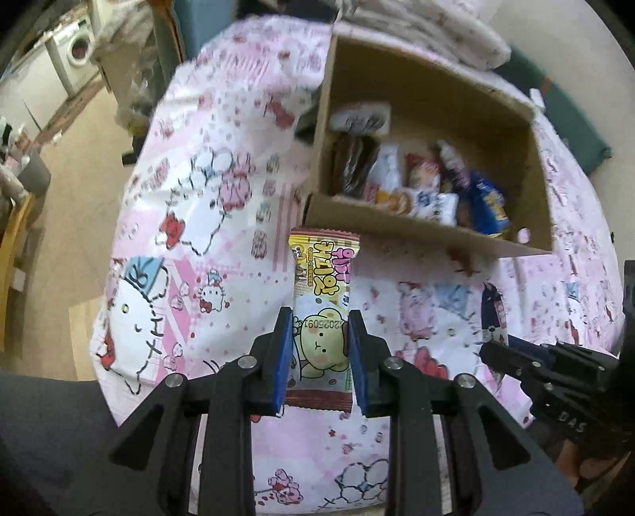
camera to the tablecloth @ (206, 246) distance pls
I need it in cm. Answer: ~21 cm
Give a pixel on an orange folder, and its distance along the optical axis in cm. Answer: Orange folder not found
